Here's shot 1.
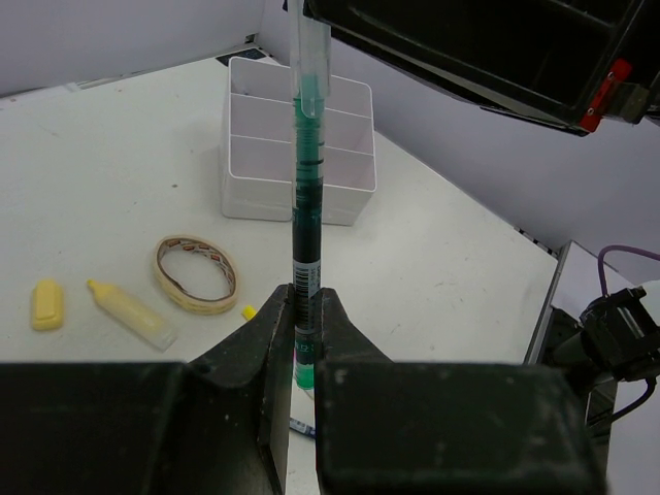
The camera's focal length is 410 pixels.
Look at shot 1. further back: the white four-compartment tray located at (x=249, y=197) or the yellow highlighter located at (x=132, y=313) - The white four-compartment tray
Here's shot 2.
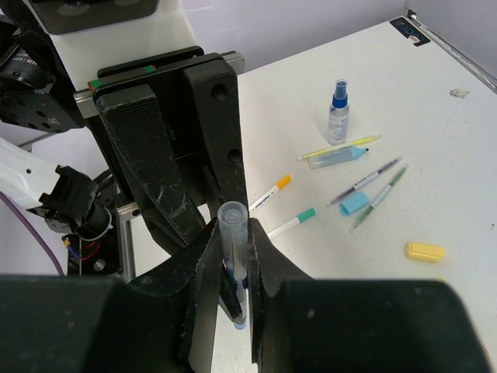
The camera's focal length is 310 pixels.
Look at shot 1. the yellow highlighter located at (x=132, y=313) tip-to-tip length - 4.1 inches
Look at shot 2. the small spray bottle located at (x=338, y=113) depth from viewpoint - 19.1 inches
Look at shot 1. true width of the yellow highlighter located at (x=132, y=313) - 1.1 inches
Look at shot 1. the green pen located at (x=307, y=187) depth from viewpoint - 4.5 inches
